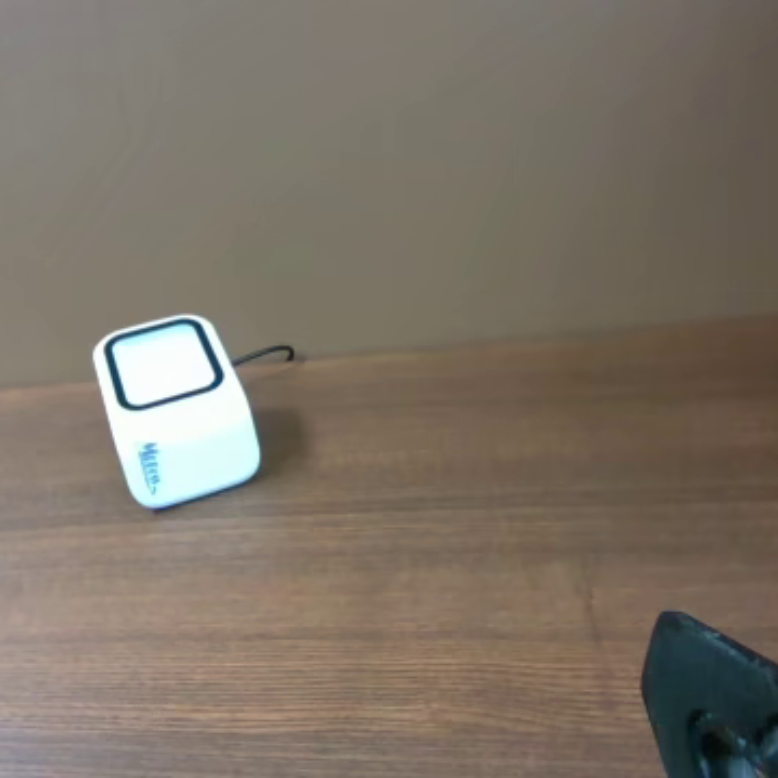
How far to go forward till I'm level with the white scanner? 13 in
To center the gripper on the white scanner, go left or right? left
